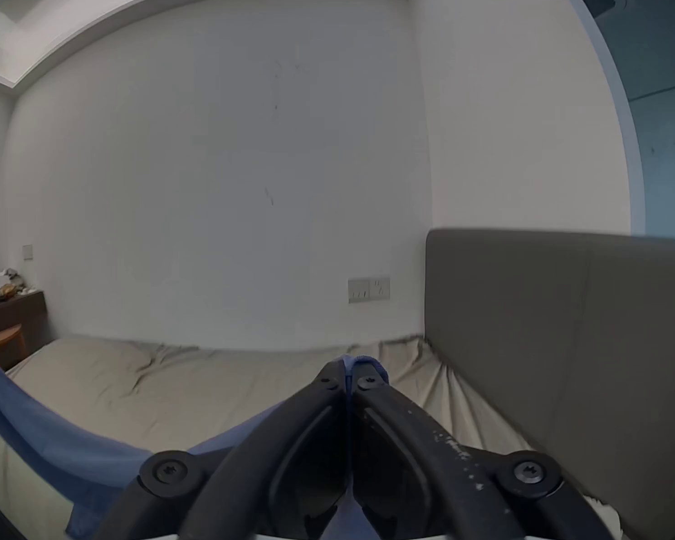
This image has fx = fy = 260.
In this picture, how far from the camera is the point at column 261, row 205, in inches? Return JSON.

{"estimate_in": 39.0}

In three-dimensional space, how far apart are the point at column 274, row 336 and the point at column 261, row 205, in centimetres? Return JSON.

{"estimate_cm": 55.4}

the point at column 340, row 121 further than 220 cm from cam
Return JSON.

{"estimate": false}

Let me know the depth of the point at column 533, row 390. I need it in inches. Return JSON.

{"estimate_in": 16.5}

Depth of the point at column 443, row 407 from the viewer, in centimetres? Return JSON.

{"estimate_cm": 63.6}

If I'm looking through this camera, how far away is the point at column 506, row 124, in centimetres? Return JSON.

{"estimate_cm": 52.6}

